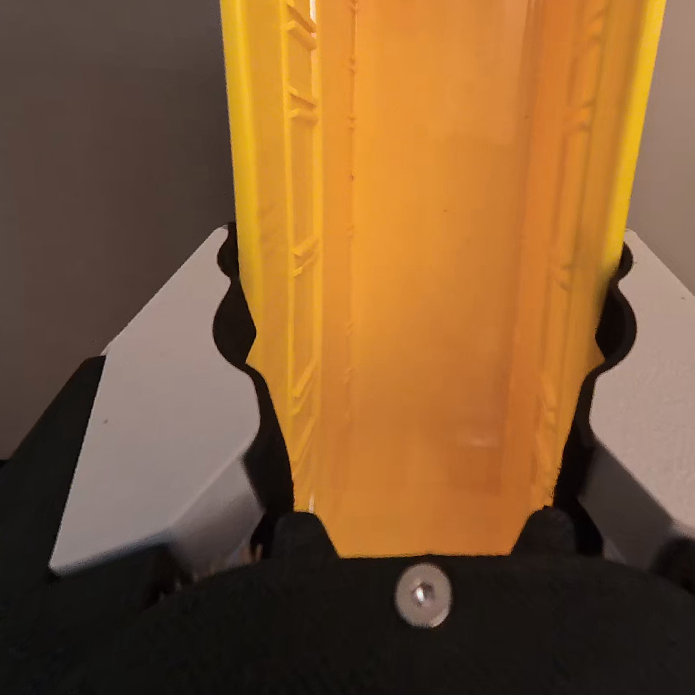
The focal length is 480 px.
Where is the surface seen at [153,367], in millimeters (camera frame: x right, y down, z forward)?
(-32, 1, 92)

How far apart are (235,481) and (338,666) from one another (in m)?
0.029

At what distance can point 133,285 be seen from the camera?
0.339 m

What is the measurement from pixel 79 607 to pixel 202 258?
7.1 centimetres

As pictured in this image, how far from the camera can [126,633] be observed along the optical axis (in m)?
0.059

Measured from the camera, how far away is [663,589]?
5.1 cm

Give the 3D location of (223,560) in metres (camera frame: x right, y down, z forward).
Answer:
(-0.016, 0.028, 0.079)

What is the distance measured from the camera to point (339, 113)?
0.574 ft

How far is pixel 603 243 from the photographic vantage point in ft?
0.352

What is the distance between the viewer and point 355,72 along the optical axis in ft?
0.592

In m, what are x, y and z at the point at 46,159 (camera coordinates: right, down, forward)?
(-0.181, -0.121, 0.319)

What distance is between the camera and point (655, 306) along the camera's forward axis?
87mm

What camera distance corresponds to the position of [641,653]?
4.8cm

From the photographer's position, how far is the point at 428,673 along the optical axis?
0.166 ft

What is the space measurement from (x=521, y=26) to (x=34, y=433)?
189 mm
